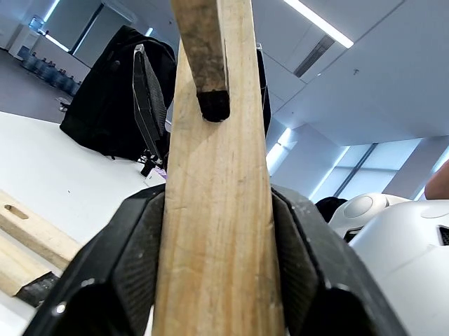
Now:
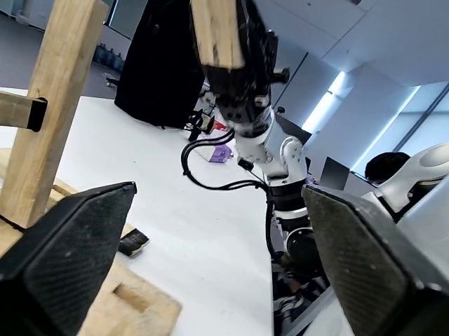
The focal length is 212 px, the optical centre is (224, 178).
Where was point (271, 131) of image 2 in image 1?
moved
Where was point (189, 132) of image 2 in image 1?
[142, 165]
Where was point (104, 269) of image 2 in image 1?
on the gripper
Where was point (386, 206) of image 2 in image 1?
hidden
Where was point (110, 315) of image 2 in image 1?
out of view
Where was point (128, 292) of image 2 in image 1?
out of view
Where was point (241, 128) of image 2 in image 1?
moved
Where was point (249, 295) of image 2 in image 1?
out of view
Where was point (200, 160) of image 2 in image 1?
hidden
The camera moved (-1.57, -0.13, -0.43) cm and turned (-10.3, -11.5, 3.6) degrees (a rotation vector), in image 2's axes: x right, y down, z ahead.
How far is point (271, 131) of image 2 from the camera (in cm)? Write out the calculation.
Match in image 1: it moved, so can't triangulate
Depth ~ 27.7 cm
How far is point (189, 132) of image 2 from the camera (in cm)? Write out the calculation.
Match in image 1: (142, 165)
Lens distortion: small
Corrected for the turn = (142, 165) rotated by (10.3, 11.5, -3.6) degrees = (185, 131)
Disparity in x = 185 - 189 = -4 px, too small to triangulate
Depth ~ 98.3 cm
